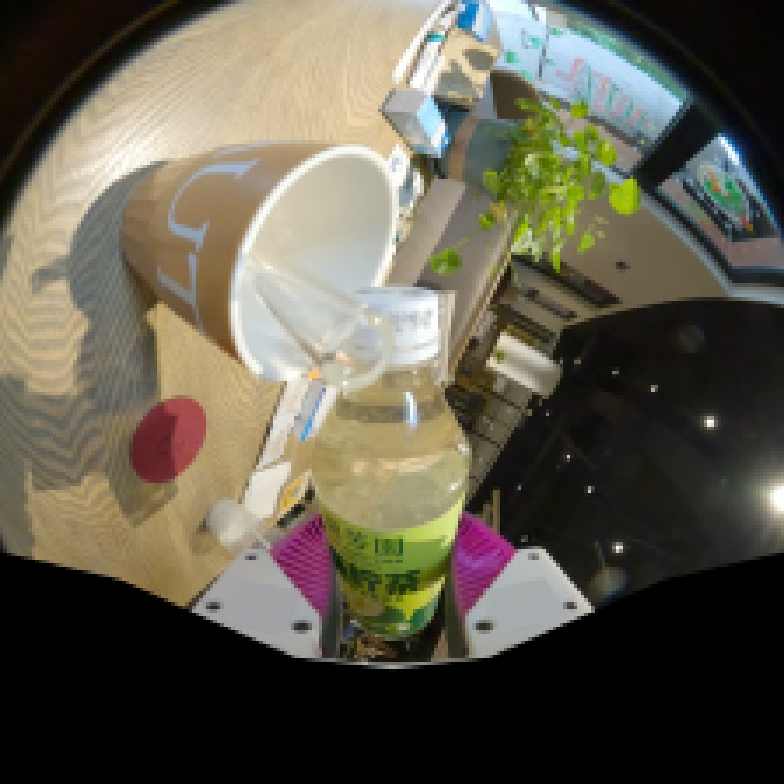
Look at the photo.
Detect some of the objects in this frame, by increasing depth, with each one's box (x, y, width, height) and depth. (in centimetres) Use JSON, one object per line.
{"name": "brown paper cup", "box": [122, 144, 274, 238], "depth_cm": 11.6}
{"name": "red round coaster", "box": [130, 399, 76, 84], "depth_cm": 20.4}
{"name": "white cylinder", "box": [486, 332, 78, 67], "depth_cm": 483.0}

